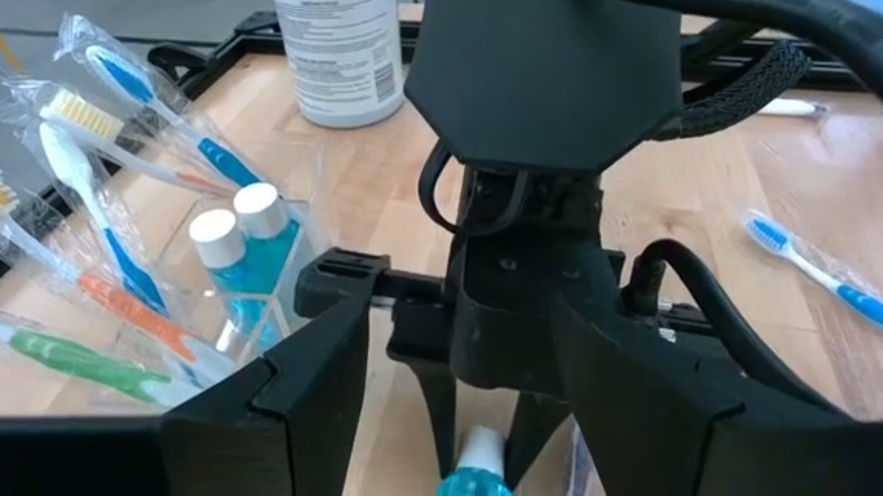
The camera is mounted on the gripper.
which way does the green-bristled toothbrush near x=57, y=351 need to move to get to the blue-bristled toothbrush near x=766, y=231? left or right? Right
Camera-relative depth: does the green-bristled toothbrush near x=57, y=351 move closer or farther to get to the blue-bristled toothbrush near x=766, y=231? Farther
Horizontal direction for moving the white cap near x=214, y=233 to the green-bristled toothbrush near x=57, y=351? (left/right) Left
Is the width of the white cap near x=214, y=233 under 1 cm? No
To get the green-bristled toothbrush near x=57, y=351 onto the blue-bristled toothbrush near x=766, y=231, is the required image direction down or up? Up
